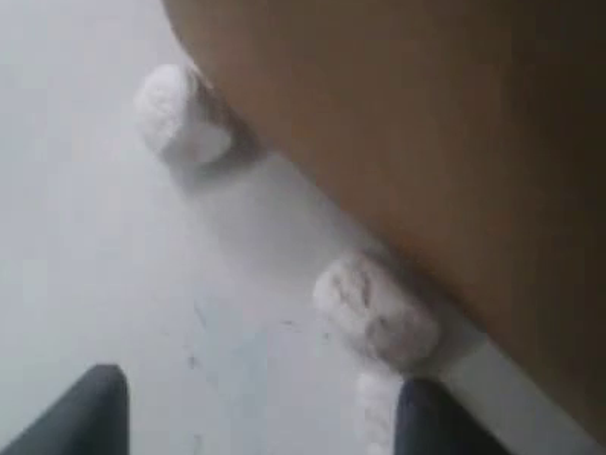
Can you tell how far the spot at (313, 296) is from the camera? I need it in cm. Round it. 18 centimeters
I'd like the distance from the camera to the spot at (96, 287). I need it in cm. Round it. 18 centimeters
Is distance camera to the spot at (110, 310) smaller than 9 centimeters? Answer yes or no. no
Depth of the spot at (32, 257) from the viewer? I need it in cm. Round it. 19 centimeters
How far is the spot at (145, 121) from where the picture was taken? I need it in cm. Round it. 18 centimeters
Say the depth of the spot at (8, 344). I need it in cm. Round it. 18 centimeters
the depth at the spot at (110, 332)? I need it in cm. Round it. 18 centimeters
